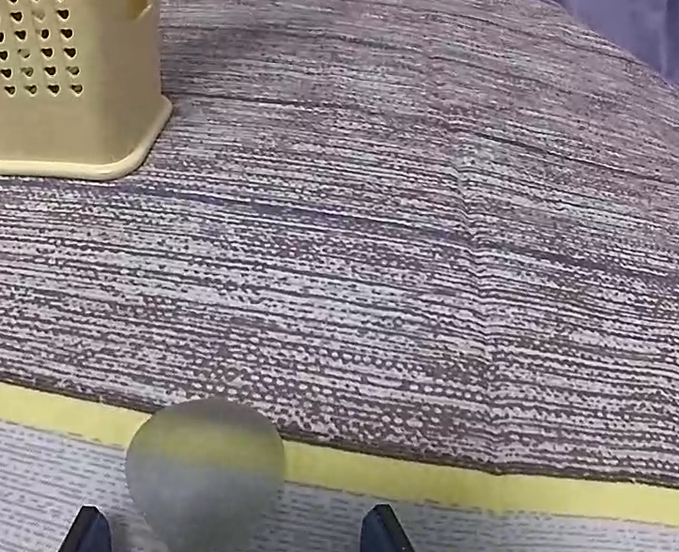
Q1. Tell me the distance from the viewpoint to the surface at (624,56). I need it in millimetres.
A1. 371 mm

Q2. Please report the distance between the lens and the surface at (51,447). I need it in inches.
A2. 4.8 in

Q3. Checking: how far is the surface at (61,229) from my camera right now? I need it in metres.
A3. 0.176 m

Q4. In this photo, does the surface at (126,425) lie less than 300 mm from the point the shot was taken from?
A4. yes

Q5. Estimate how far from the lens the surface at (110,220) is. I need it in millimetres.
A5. 182 mm

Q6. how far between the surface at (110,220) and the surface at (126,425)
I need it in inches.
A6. 3.1 in

